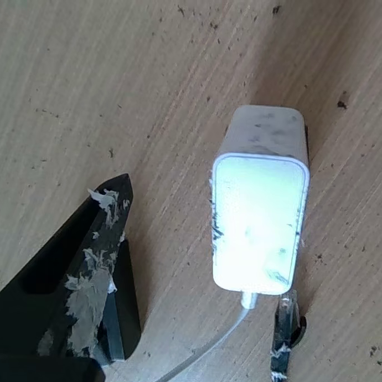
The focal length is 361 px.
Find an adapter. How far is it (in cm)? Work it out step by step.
Location: (261, 221)
Edge pixels: (212, 195), (305, 204)
Size in the image = sqrt((305 - 212)^2 + (204 - 195)^2) = 93 px
True size: about 2.8 cm
Depth = focal length * true size / size in the image = 361 * 2.8 / 93 = 10.9 cm
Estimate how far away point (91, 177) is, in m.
0.172
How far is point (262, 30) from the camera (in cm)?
14.9
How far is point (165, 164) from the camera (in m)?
0.168
